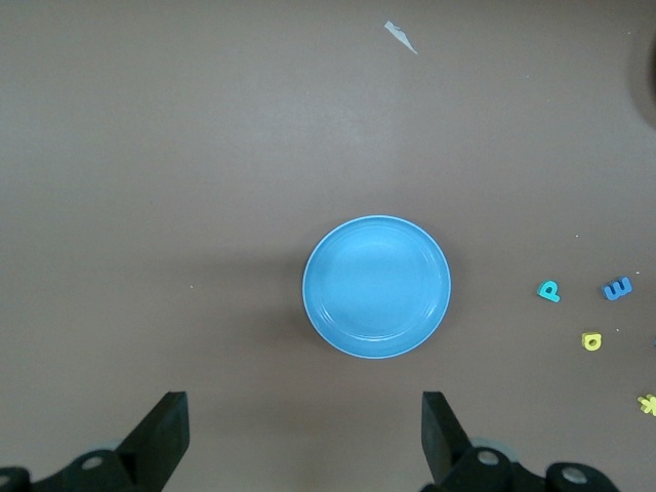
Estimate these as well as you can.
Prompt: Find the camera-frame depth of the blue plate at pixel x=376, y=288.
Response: Close to 0.544 m.

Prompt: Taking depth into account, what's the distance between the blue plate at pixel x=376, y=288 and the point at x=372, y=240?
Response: Just about 0.067 m.

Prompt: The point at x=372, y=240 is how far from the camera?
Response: Maybe 0.533 m.

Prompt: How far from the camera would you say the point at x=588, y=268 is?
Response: Estimated at 0.556 m.

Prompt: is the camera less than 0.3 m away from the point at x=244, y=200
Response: nope

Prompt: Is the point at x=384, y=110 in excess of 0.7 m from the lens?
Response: nope

